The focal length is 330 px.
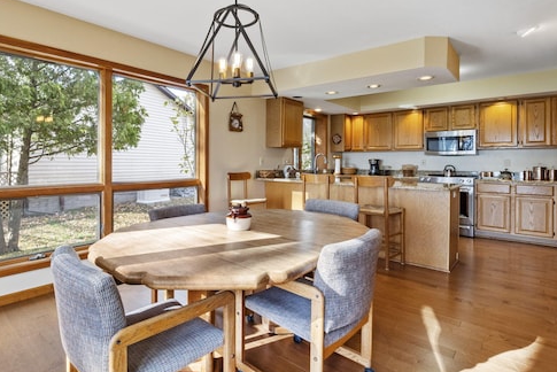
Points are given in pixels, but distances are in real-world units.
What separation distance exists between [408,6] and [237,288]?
2.66 m

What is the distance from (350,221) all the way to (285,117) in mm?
2937

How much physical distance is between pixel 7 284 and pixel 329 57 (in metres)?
3.99

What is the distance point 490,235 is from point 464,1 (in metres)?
3.88

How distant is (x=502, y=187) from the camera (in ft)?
16.9

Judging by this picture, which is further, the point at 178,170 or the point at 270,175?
the point at 270,175

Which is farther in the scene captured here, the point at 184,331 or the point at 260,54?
the point at 260,54

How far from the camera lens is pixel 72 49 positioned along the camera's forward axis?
2782mm

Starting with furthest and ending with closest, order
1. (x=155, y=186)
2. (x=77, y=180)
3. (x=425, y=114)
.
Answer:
(x=425, y=114)
(x=155, y=186)
(x=77, y=180)

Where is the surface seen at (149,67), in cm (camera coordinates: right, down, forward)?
(-144, -132, 343)

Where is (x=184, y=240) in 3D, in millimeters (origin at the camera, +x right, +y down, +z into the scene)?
(-529, 300, 1790)

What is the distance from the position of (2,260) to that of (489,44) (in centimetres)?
516

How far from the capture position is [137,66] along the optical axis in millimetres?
3305

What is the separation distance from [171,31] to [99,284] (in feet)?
9.35

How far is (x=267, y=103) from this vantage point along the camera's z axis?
16.7 feet

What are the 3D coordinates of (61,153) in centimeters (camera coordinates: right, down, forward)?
(-203, -31, 286)

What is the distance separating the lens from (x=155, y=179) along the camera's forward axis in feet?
12.1

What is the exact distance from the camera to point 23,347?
2.02 meters

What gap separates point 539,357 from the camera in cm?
217

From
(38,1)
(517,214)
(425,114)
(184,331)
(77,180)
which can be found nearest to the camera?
(184,331)

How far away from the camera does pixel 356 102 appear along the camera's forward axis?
246 inches

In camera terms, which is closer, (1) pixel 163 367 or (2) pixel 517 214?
(1) pixel 163 367

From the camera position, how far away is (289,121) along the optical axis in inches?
202
